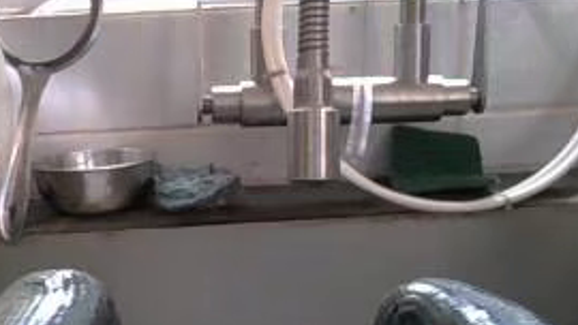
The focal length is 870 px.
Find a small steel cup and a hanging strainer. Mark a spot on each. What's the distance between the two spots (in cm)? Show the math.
Small steel cup: at (90, 180), depth ≈ 55.2 cm
Hanging strainer: at (43, 18), depth ≈ 56.5 cm
Offset across the image ≈ 11.3 cm
Depth offset = 56.5 − 55.2 = 1.3 cm
Distance = √(offset across the image² + depth offset²) = √(11.3² + 1.3²) = 11.4 cm
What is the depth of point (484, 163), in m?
0.611
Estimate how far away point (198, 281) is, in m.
0.567
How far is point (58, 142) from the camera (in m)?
0.590
